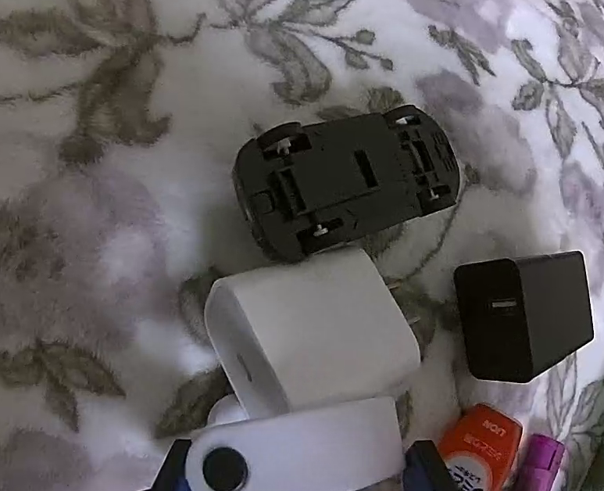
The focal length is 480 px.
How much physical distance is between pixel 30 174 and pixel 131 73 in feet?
0.137

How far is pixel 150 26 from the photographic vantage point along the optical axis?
13.5 cm

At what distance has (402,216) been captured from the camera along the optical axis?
0.132 meters

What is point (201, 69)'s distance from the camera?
5.52 inches

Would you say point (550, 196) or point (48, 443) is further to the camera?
point (550, 196)

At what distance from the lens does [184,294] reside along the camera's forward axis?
12.9 centimetres

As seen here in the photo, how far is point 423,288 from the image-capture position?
162mm

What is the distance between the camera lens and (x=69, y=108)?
0.401ft

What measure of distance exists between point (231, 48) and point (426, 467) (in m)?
0.133

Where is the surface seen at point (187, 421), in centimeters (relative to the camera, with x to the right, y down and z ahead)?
(-3.2, 4.8, 12.3)

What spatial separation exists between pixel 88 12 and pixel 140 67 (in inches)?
1.09

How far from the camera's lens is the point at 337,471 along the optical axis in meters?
0.088

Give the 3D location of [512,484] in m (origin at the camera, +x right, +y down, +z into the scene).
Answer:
(0.089, 0.096, 0.169)

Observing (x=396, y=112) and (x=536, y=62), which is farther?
(x=536, y=62)

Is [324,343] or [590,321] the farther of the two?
[590,321]

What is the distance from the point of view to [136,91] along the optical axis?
13.1 centimetres

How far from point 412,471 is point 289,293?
51 mm

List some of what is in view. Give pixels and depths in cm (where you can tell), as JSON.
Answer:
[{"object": "white charger cube", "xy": [314, 339], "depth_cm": 10.2}, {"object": "white strap-like band", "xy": [302, 456]}, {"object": "black plug adapter", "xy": [525, 316], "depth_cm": 14.2}, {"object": "black toy car", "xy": [349, 179], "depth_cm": 12.7}]
